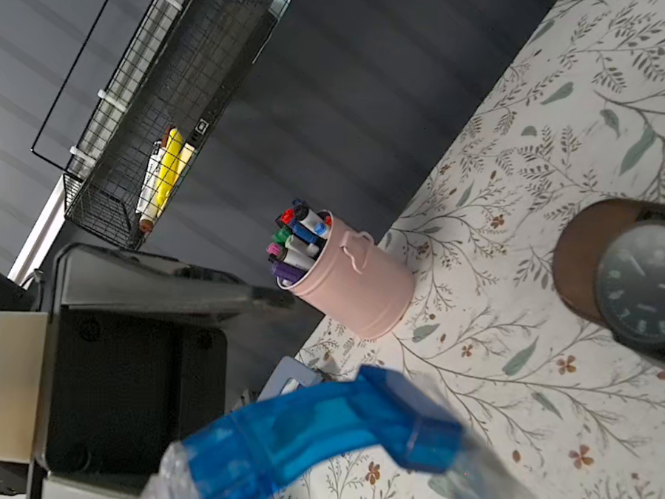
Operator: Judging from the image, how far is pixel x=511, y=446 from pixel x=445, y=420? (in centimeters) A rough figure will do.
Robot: 32 centimeters
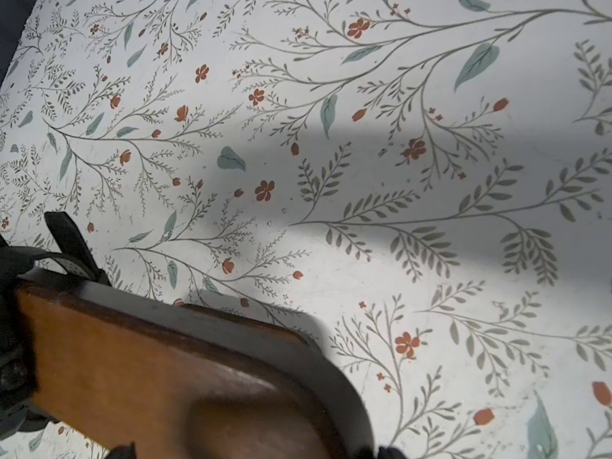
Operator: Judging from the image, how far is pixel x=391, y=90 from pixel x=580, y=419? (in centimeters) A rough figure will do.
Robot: 20 centimeters
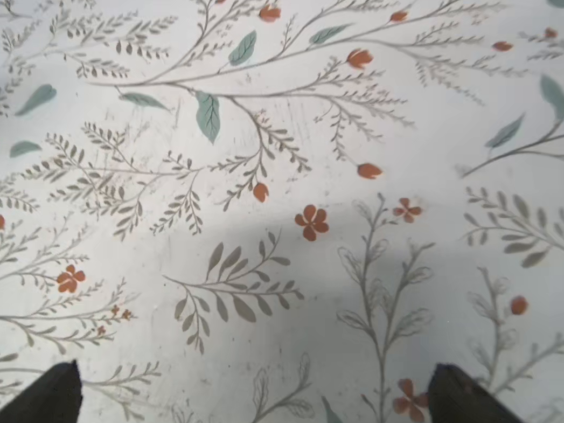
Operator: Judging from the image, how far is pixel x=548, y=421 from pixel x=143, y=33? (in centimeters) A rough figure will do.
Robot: 30 centimeters
